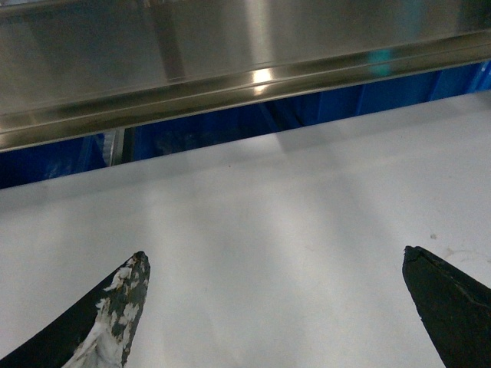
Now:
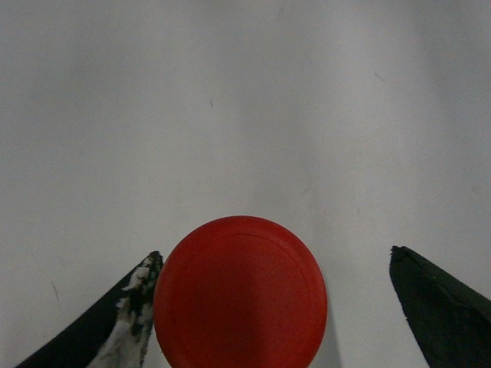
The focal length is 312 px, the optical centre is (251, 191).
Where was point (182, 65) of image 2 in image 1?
[193, 263]
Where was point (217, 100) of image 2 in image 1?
[217, 283]
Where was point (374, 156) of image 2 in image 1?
[318, 301]
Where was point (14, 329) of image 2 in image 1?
out of view
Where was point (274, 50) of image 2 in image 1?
[246, 241]
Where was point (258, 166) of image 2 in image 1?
[248, 323]
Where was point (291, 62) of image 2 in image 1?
[258, 247]
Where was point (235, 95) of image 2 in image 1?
[227, 277]
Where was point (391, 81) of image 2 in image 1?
[320, 247]
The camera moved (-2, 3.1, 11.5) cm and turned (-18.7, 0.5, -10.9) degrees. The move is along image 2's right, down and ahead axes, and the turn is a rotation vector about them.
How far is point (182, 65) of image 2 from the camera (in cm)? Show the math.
Same point in image 1: (193, 263)
Lens distortion: small
Without the rotation = (193, 263) rotated by (18.7, -0.5, 10.9) degrees = (188, 148)
Disparity in y = 148 - 65 = 83 px
Pixels from centre = 148 - 191 = -43 px
Depth = (focal length * move down - pixels from centre * move ahead) / disparity = (312 * 3.1 - (-43) * 11.5) / 83 = (967.2 - (-494.5)) / 83 = 1461.7 / 83 = 17.6 cm
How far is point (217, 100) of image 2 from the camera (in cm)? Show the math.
Same point in image 1: (217, 283)
Lens distortion: small
Without the rotation = (217, 283) rotated by (18.7, -0.5, 10.9) degrees = (209, 171)
Disparity in y = 171 - 100 = 71 px
Pixels from centre = 171 - 191 = -20 px
Depth = (focal length * move down - pixels from centre * move ahead) / disparity = (312 * 3.1 - (-20) * 11.5) / 71 = (967.2 - (-230)) / 71 = 1197.2 / 71 = 16.9 cm
